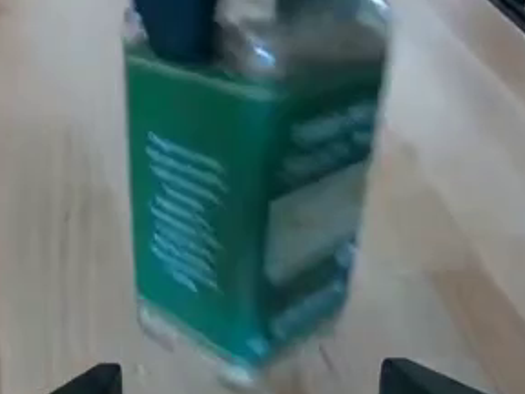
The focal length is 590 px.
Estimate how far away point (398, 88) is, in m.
0.296
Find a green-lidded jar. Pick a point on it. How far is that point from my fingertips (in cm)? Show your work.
Where the fingertips would meet: pixel (246, 386), depth ≈ 11.0 cm
Green-lidded jar: pixel (250, 121), depth ≈ 10.2 cm
Ahead = object depth - fingertip depth = 10.2 - 11.0 = -0.8 cm
Right of the fingertips ≈ 0.0 cm
Down from the fingertips ≈ -4.7 cm
Total distance = sqrt(ahead^2 + right^2 + down^2) = sqrt((-0.8)^2 + 0.0^2 + (-4.7)^2) = 4.8 cm
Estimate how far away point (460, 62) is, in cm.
32.2
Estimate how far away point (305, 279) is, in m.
0.129
